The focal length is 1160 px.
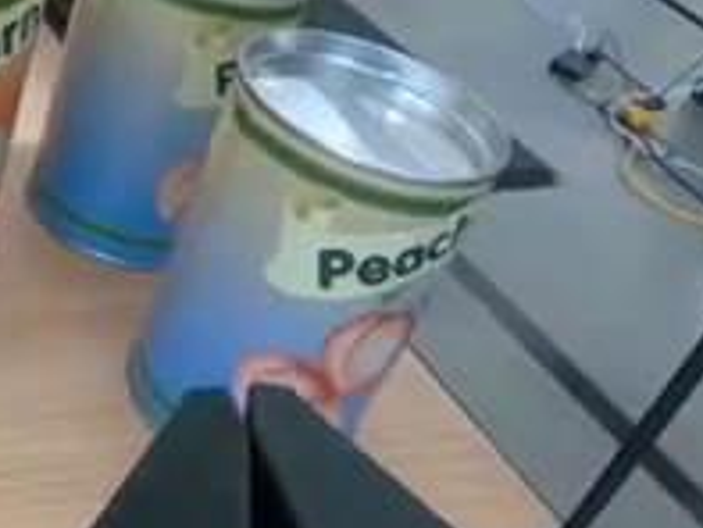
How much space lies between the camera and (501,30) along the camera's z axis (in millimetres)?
3613

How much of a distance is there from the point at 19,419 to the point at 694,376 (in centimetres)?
17.4

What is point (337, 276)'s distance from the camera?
0.910 ft

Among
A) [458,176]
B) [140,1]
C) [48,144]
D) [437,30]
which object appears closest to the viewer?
[458,176]

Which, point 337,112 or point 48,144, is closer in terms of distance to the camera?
point 337,112

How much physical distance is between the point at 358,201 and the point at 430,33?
318.9cm

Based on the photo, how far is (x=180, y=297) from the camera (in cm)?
29.8

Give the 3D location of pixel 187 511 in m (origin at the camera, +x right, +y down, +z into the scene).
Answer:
(-0.011, 0.017, 0.077)

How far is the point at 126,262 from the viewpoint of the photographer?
361mm

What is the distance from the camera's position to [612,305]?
247.9 centimetres

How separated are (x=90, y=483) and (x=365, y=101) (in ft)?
0.386

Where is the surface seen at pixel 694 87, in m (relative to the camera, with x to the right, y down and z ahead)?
(0.997, -0.533, 3.697)

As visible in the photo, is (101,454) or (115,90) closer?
(101,454)

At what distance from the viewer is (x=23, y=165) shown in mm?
387

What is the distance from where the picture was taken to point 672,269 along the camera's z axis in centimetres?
270.2

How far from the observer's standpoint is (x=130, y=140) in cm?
34.0

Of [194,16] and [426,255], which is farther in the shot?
[194,16]

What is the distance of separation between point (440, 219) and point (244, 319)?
0.175ft

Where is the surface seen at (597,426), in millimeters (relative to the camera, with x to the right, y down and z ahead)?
(413, 282, 2135)

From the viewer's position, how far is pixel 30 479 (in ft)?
0.911

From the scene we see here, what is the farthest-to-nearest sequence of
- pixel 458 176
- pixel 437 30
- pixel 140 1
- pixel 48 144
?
pixel 437 30, pixel 48 144, pixel 140 1, pixel 458 176

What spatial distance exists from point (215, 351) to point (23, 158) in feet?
0.448

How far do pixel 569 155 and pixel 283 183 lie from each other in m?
2.820
